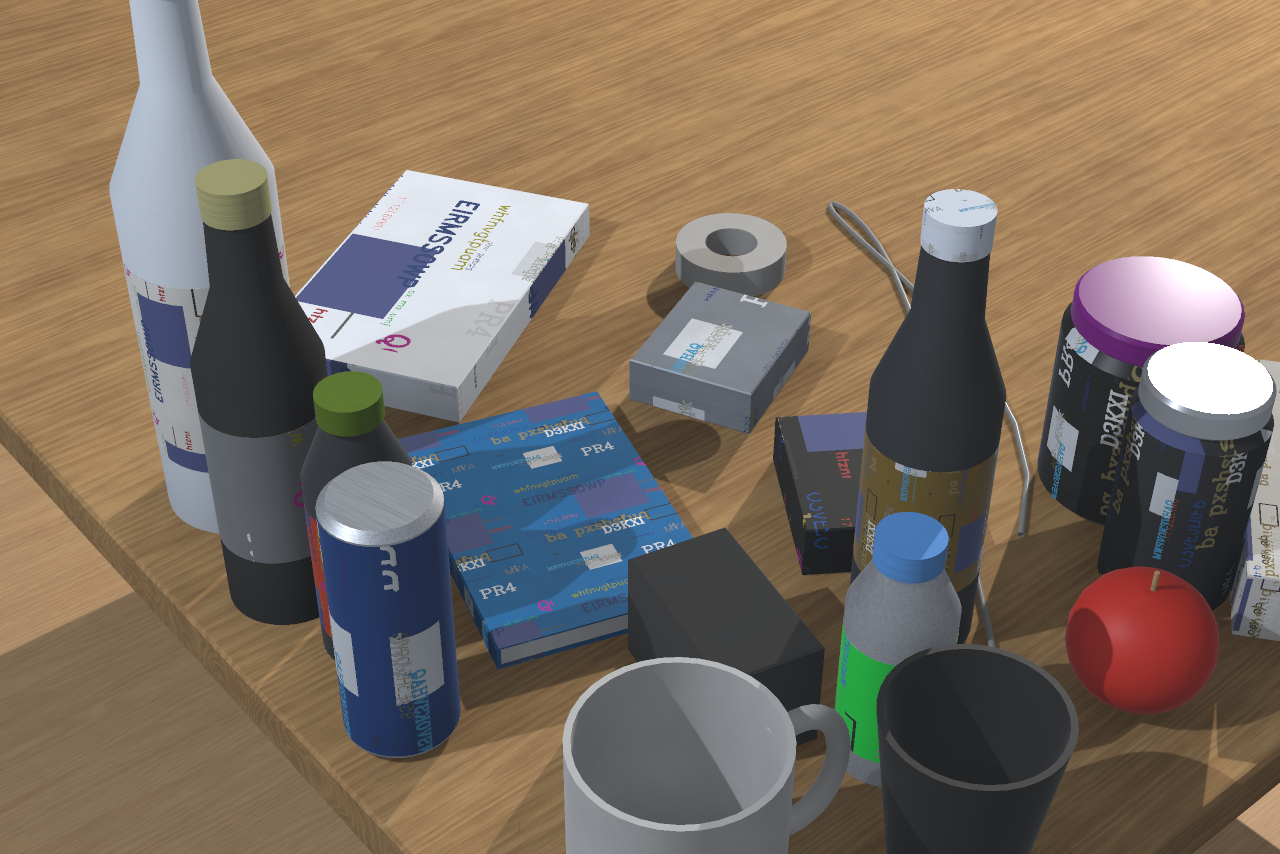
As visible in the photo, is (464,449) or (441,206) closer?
(464,449)

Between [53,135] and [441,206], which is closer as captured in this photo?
[441,206]

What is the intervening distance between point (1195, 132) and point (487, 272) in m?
0.521

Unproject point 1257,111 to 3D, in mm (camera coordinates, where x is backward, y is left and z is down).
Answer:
(-1323, -434, -222)

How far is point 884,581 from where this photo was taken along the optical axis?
2.542 feet

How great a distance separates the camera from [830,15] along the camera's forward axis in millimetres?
1441

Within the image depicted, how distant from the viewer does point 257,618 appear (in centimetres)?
91.1

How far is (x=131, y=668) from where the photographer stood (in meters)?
1.844

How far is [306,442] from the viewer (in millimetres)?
852

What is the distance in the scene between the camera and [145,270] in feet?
2.857

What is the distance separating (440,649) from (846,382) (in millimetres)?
348

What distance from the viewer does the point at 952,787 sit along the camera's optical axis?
28.07 inches

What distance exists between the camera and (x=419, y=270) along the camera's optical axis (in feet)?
3.650

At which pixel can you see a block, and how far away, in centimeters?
(722, 618), 83.0 centimeters

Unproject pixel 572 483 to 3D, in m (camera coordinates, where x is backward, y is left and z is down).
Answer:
(-0.975, 0.035, 0.029)

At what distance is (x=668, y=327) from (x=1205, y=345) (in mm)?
308

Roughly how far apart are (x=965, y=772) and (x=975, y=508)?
11.9 centimetres

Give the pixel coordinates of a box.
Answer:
(720,356)

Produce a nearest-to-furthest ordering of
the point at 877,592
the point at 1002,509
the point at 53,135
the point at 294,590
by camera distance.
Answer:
the point at 877,592, the point at 294,590, the point at 1002,509, the point at 53,135
